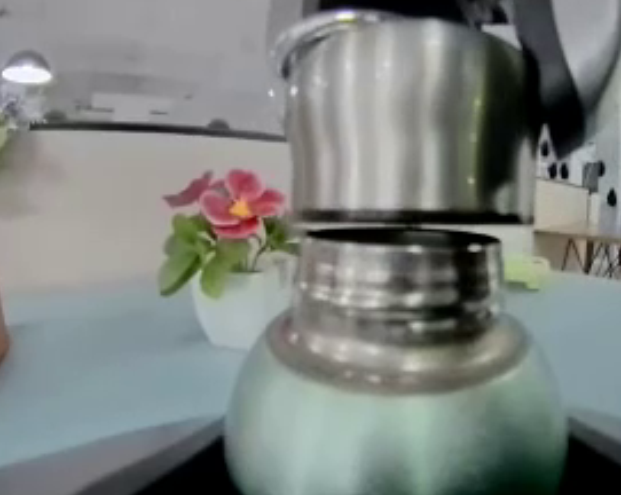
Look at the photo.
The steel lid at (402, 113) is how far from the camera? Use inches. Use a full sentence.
From where the picture was taken, the steel lid at (402, 113) is about 1.9 inches away.
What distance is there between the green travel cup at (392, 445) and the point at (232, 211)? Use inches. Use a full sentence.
distance from the green travel cup at (392, 445) to the point at (232, 211) is roughly 8.8 inches
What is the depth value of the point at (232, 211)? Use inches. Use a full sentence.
From the viewpoint of this photo, the point at (232, 211) is 10.2 inches away.
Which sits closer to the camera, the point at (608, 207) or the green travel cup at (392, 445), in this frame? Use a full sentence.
Out of the point at (608, 207) and the green travel cup at (392, 445), closest to the camera is the green travel cup at (392, 445).
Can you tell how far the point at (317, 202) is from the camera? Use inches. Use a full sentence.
The estimated depth of the point at (317, 202) from the camera is 2.6 inches.
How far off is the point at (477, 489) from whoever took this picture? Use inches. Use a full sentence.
The point at (477, 489) lies at roughly 2.2 inches from the camera.
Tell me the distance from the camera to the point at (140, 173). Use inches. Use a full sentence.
The camera sees the point at (140, 173) at a depth of 22.1 inches.
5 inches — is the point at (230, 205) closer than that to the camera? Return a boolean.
False
